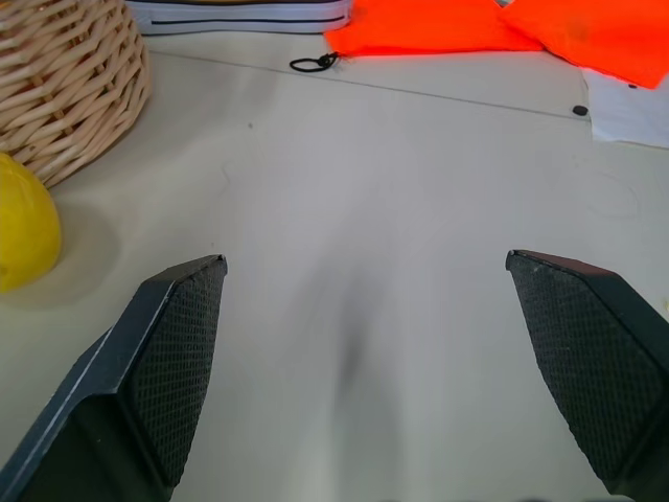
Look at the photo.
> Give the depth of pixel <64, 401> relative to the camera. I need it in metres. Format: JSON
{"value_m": 0.055}
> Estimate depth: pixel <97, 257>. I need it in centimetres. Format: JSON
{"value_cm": 19.7}
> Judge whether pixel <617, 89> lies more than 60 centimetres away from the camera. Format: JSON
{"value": false}
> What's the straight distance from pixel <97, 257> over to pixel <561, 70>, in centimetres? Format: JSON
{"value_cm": 37.5}
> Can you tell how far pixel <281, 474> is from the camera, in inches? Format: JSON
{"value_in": 5.3}
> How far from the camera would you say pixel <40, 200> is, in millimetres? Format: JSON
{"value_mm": 178}
